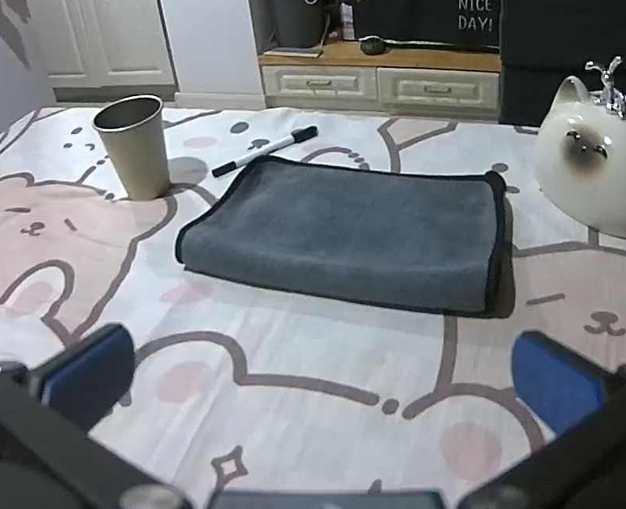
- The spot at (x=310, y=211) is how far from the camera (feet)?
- 2.0 feet
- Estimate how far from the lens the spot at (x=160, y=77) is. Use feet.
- 8.5 feet
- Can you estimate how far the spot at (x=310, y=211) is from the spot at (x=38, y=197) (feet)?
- 1.2 feet
